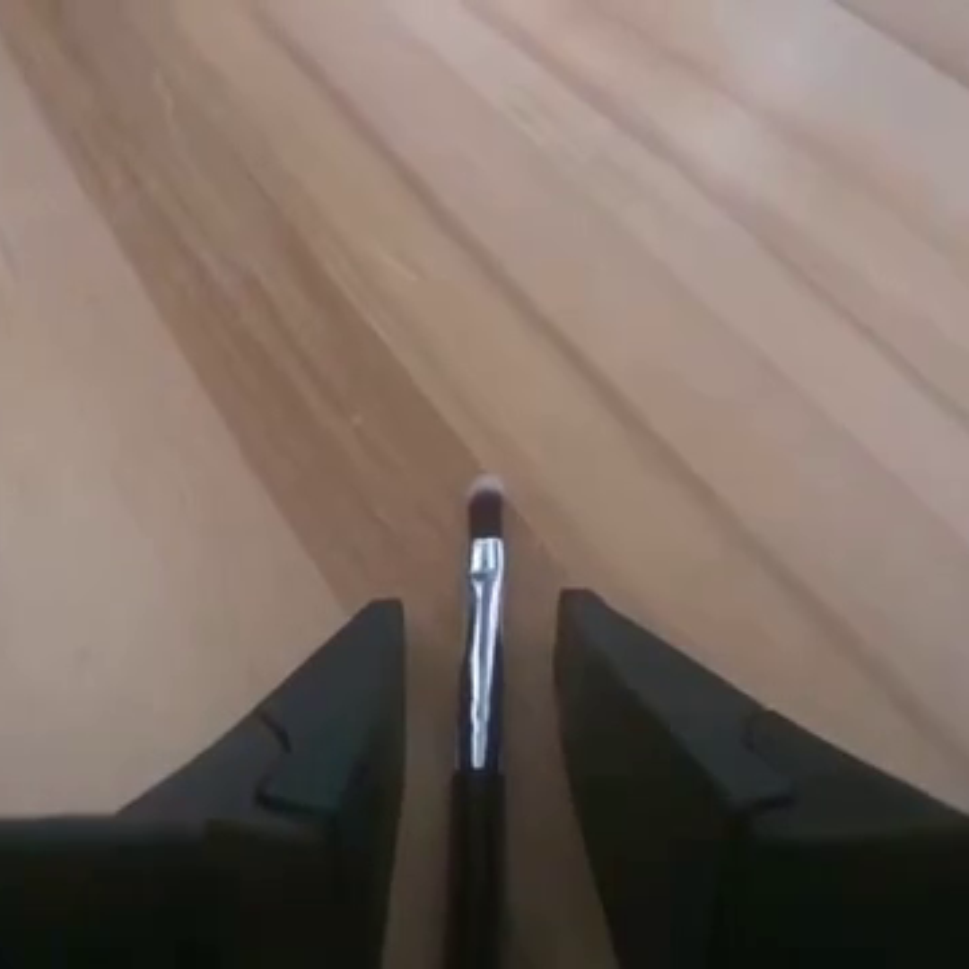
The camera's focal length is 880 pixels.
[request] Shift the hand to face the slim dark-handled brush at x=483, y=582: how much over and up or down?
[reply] Left: 0.003 meters, up: 0.016 meters
